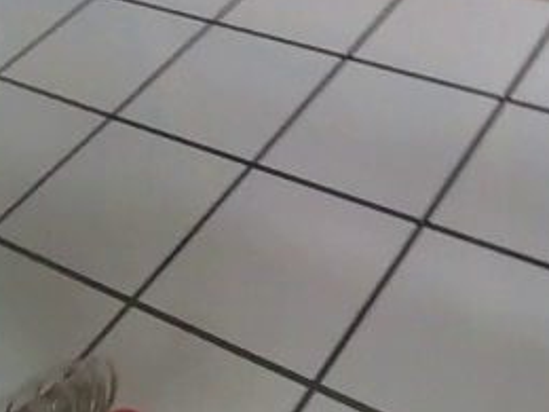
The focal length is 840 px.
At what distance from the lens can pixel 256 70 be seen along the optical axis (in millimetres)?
499

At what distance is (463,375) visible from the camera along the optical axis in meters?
0.334

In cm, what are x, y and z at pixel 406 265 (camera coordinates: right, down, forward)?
(6.1, 2.7, 37.9)

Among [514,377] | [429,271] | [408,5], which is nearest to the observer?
[514,377]

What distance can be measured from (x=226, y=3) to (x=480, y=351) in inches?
12.31

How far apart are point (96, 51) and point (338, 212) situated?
218mm

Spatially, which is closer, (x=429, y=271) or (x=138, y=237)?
(x=429, y=271)

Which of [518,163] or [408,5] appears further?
[408,5]

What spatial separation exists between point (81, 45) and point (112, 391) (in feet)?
0.881

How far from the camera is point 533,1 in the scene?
0.506 m

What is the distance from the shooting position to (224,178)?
17.26 inches

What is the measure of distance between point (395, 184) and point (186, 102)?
142mm

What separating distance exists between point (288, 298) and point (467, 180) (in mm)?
110

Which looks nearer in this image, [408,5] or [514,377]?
[514,377]

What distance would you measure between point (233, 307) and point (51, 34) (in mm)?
274

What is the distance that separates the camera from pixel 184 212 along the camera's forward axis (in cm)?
42.7

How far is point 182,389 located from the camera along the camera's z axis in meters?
0.353

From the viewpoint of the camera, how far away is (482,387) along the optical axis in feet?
1.079

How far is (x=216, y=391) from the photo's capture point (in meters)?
0.349

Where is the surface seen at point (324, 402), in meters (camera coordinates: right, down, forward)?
(0.021, 0.080, 0.337)

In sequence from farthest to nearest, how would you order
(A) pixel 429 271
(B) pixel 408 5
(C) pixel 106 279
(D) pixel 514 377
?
1. (B) pixel 408 5
2. (C) pixel 106 279
3. (A) pixel 429 271
4. (D) pixel 514 377

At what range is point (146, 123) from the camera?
48.1cm

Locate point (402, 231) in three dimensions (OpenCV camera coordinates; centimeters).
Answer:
(6.1, 1.2, 39.4)
